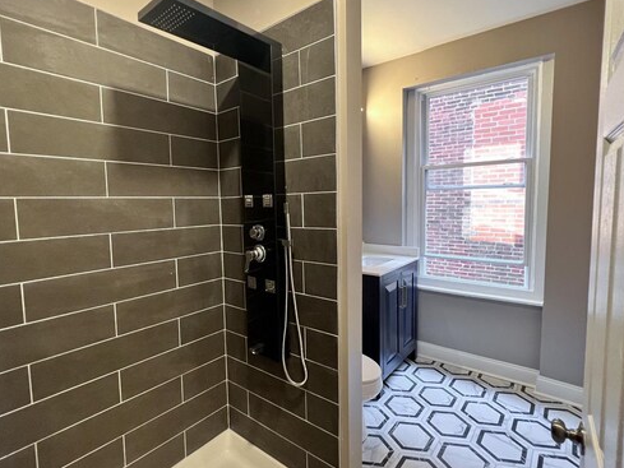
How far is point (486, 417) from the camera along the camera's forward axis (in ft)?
6.78

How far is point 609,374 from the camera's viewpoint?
0.58 meters

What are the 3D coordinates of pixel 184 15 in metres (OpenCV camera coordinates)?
(-0.44, -0.75, 1.05)

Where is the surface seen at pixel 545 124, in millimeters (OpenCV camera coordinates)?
(1574, -749, 2204)

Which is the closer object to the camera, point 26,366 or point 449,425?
point 26,366

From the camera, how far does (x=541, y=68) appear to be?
86.5 inches

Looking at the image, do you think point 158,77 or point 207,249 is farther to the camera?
point 207,249

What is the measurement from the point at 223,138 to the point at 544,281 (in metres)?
2.31

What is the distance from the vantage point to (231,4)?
4.96ft

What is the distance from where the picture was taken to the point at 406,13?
80.3 inches

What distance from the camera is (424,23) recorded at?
2158mm

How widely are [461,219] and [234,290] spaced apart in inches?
76.1

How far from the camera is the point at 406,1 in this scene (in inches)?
75.3

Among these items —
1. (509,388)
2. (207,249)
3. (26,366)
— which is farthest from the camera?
(509,388)

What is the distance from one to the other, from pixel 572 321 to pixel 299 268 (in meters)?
1.92

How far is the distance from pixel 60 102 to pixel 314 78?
0.94 m

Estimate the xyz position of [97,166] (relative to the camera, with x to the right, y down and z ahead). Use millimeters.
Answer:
(-843, -267, 1214)

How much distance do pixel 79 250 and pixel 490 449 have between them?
225cm

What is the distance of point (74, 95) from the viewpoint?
1.14 m

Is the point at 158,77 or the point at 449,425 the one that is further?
the point at 449,425

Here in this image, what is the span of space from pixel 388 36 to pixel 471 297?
81.4 inches

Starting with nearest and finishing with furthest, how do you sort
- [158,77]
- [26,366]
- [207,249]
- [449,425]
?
[26,366], [158,77], [207,249], [449,425]

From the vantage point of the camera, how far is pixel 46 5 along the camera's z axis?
1064 millimetres
